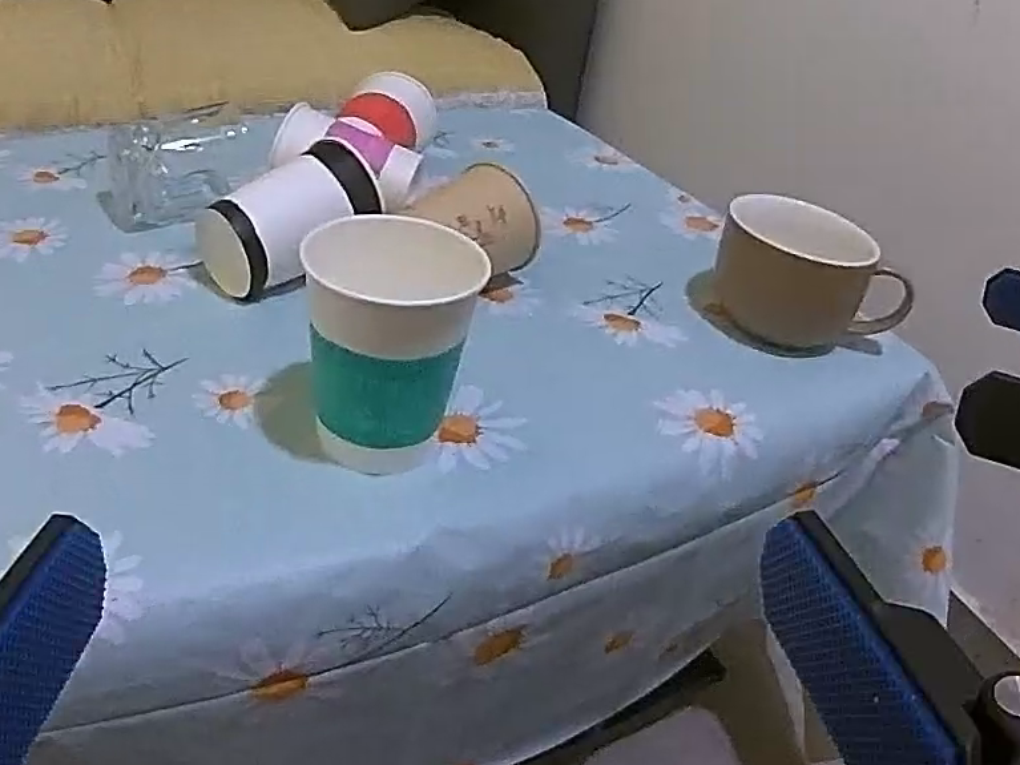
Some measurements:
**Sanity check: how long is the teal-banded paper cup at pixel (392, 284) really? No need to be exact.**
0.11 m

